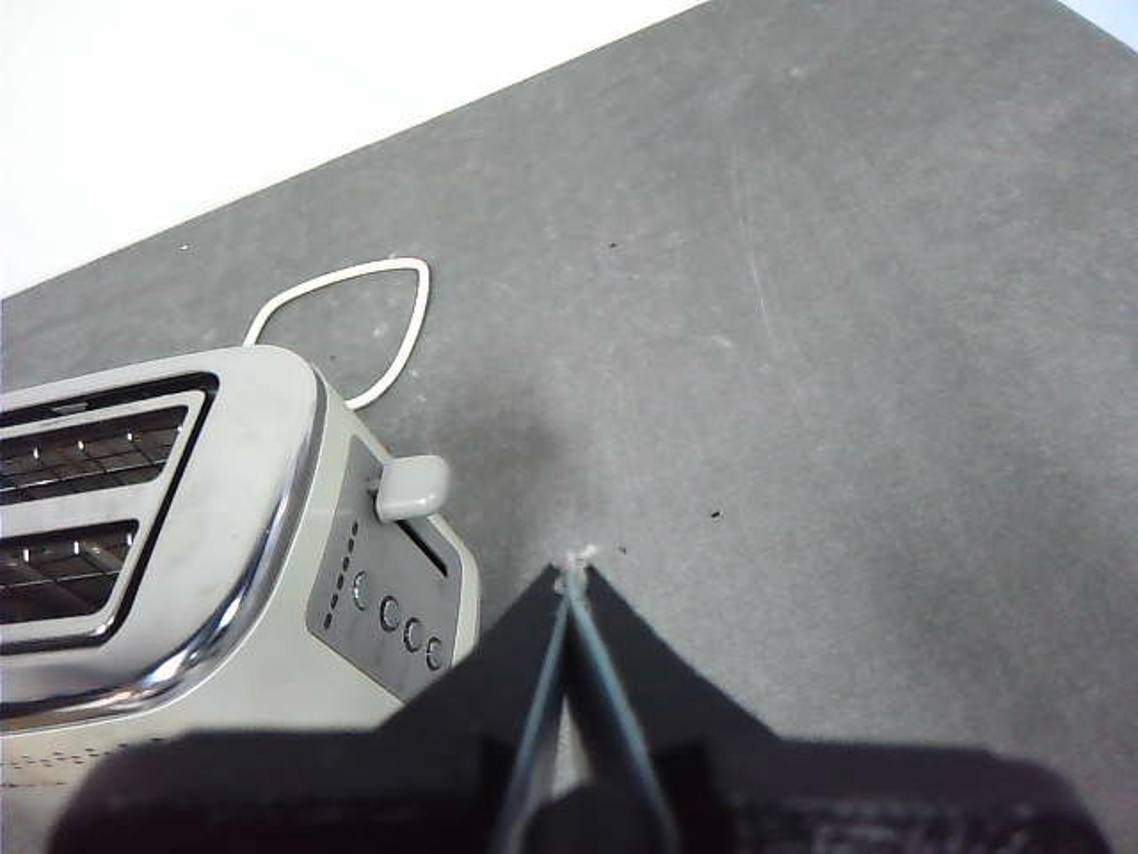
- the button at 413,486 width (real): 3 centimeters
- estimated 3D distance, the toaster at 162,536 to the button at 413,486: 9 centimeters
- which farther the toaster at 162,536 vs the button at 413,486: the button
